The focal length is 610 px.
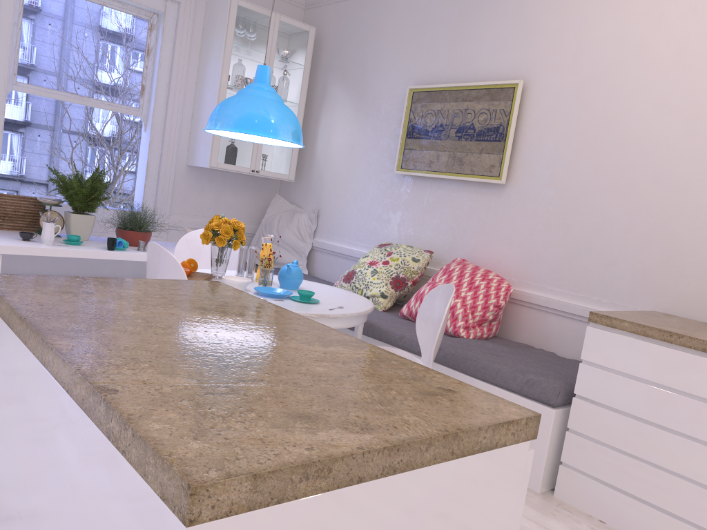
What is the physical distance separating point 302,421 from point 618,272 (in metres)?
2.83

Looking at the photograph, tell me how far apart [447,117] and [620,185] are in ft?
4.23

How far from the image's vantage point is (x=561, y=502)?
8.74 ft

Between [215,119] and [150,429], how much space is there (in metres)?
2.74

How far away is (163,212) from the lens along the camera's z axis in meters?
4.99

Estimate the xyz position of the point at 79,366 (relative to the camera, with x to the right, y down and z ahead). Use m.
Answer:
(-0.42, 0.16, 0.93)

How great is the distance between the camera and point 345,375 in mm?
1108

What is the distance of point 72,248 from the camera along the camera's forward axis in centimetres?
368

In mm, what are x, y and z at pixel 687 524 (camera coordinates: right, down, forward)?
(1260, 979, 2312)

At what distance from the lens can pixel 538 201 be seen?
143 inches

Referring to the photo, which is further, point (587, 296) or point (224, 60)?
point (224, 60)

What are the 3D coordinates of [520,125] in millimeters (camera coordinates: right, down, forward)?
(1022, -857, 3754)

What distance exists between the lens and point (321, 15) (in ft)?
17.5

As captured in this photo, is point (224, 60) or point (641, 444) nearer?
point (641, 444)

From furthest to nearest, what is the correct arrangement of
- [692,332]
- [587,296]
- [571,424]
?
1. [587,296]
2. [571,424]
3. [692,332]

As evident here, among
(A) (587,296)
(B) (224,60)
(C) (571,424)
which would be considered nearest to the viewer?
(C) (571,424)

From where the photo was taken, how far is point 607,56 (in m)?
3.36

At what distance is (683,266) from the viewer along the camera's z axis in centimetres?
301

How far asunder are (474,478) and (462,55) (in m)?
3.65

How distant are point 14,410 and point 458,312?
2.59m

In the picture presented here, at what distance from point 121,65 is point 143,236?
4.93ft

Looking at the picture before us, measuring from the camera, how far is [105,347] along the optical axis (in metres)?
1.05

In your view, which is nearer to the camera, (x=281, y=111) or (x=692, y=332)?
(x=692, y=332)
